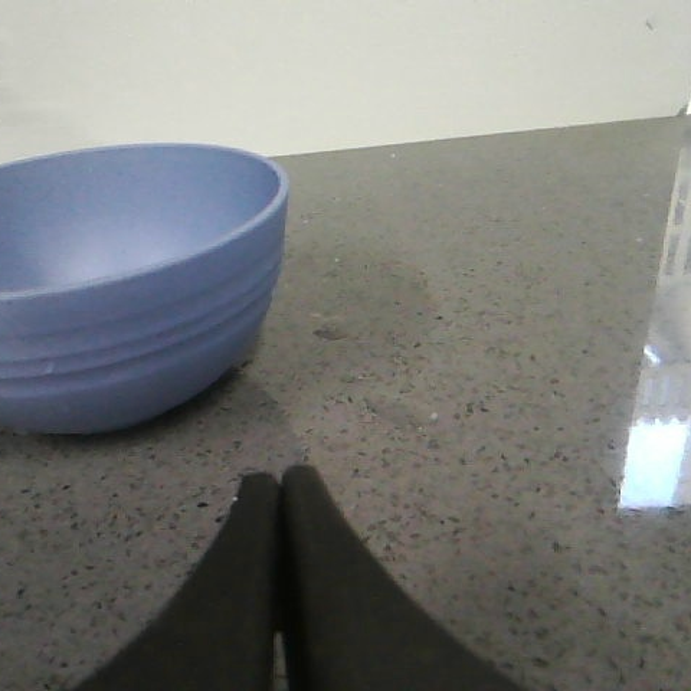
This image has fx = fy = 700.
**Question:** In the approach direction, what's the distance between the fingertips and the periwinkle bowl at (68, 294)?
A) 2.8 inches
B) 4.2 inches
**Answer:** A

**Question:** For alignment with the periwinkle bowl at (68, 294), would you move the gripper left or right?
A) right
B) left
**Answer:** B

